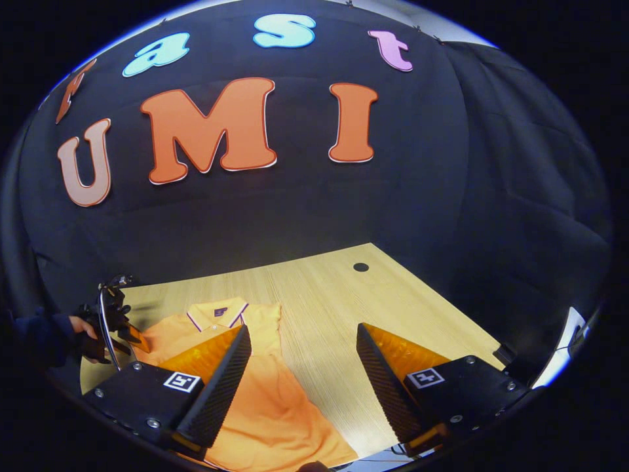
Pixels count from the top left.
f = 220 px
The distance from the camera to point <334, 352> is 37 centimeters.
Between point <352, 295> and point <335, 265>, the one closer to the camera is point <352, 295>.
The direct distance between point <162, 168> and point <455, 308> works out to 89 centimeters.
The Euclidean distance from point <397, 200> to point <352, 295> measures 46 centimeters.
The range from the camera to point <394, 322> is 43 centimeters.
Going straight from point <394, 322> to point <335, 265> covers 31 centimeters.
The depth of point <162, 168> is 43 centimeters.
